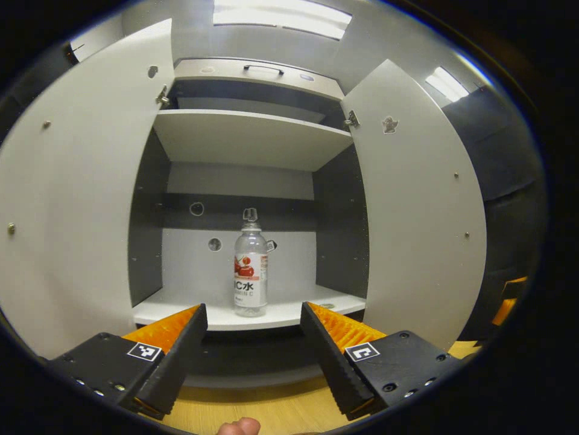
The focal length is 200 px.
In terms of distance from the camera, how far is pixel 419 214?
274 mm

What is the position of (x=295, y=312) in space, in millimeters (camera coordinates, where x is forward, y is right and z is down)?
(346, 19, 213)

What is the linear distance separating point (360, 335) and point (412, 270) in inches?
9.95

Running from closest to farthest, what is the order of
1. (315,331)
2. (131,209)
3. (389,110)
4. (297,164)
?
(315,331) → (131,209) → (389,110) → (297,164)

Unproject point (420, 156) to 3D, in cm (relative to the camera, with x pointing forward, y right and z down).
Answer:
(26.2, 23.0, -11.6)

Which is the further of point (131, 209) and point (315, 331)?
point (131, 209)

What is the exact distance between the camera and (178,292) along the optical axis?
1.429ft

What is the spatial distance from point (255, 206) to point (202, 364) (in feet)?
1.749

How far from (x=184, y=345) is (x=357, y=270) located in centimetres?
42.3

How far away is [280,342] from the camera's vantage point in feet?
1.632

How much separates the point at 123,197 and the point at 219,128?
26.9cm

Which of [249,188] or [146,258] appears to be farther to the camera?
[249,188]

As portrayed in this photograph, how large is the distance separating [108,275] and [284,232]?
49.9 centimetres

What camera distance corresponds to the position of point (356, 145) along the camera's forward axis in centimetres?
42.5

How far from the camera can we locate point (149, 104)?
0.699ft

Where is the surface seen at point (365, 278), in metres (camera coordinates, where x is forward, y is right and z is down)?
(0.397, 0.176, 0.153)

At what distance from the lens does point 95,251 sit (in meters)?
0.125

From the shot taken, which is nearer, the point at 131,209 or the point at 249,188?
the point at 131,209

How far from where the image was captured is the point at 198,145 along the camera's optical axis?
1.397 ft

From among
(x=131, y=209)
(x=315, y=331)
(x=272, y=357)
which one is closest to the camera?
(x=315, y=331)

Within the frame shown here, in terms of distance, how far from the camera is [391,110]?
0.982 feet

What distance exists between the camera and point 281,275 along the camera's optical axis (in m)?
0.591

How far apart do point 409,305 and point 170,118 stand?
612 mm
